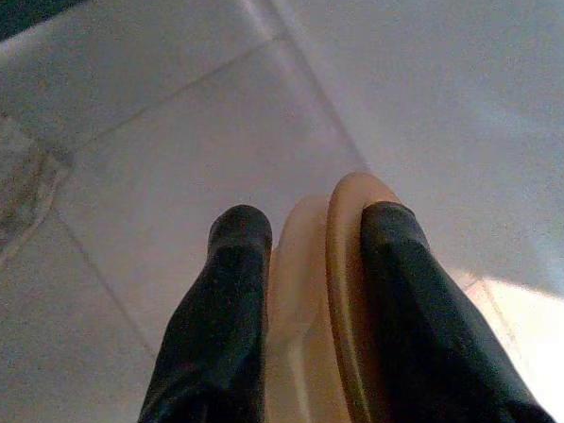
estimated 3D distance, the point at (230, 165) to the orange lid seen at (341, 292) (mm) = 654
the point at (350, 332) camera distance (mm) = 66
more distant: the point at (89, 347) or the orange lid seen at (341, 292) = point at (89, 347)
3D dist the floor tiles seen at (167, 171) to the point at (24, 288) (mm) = 321
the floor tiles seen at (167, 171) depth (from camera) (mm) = 696
